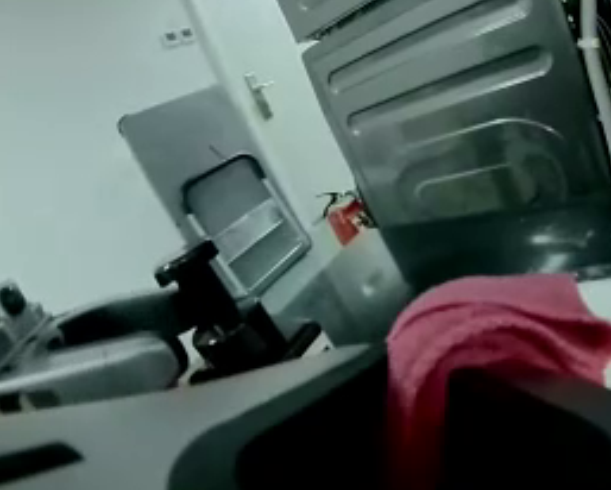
I need the depth offset of pixel (557, 17) relative to the crumpled pink cloth at (483, 334), please. Tell me briefly. 0.258 metres more distance.
